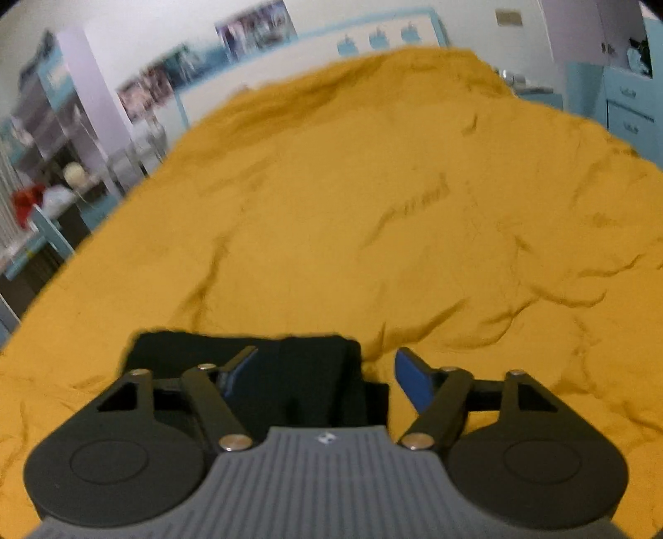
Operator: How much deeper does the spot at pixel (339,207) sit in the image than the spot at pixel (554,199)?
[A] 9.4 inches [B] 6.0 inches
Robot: [B] 6.0 inches
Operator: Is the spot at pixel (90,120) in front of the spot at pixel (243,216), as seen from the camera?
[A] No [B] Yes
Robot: [A] No
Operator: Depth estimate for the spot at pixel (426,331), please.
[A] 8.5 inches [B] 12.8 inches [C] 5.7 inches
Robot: [A] 8.5 inches
